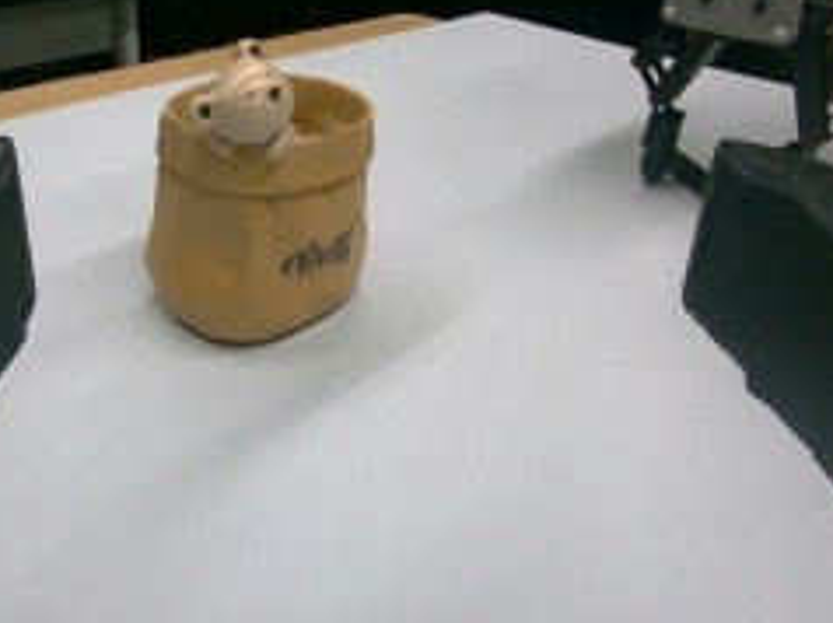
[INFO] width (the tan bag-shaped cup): 8 cm.
